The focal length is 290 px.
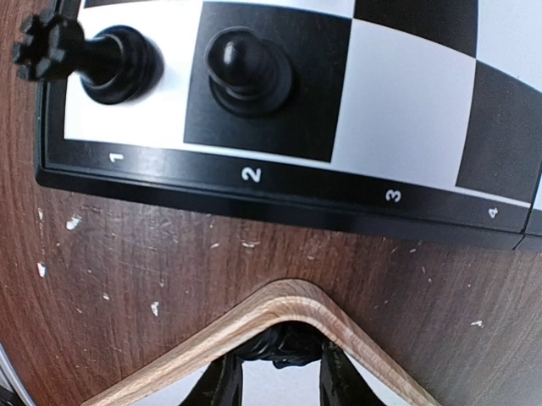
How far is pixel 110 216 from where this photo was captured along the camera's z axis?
8.0 cm

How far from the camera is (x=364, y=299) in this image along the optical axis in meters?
0.087

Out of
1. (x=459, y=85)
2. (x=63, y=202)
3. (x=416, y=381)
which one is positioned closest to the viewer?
(x=459, y=85)

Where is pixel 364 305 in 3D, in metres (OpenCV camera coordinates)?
(0.029, 0.035, 0.087)

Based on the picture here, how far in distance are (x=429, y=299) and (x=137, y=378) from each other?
0.373ft

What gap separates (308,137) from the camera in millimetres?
57

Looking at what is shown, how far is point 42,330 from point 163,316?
0.076 metres

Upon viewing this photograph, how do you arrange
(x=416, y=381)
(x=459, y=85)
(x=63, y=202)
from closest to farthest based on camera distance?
(x=459, y=85) < (x=63, y=202) < (x=416, y=381)

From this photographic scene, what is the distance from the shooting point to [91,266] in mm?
85

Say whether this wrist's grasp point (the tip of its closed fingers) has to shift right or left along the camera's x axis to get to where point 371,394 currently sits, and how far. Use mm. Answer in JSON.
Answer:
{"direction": "right", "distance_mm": 22}

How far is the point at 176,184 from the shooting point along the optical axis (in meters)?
0.060

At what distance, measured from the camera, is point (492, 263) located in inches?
3.29

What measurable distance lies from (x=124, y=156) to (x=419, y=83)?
67mm

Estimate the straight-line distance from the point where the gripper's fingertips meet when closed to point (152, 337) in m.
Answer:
0.048

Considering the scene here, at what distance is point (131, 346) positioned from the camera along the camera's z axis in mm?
95

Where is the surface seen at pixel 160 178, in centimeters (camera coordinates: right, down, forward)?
(-2.5, -0.5, 6.0)

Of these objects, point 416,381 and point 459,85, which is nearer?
point 459,85

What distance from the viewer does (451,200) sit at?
6.1 centimetres

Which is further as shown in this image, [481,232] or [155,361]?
[155,361]

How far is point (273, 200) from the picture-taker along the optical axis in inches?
2.40

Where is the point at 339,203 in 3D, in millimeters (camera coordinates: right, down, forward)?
(14, 1, 62)

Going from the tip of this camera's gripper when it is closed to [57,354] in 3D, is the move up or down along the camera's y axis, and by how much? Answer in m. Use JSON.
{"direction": "down", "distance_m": 0.023}

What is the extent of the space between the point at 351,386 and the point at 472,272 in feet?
0.196

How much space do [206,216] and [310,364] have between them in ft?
0.217

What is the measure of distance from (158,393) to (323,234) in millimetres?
104

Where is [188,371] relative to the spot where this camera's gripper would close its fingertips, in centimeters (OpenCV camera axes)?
(-3.0, 0.1, -1.3)
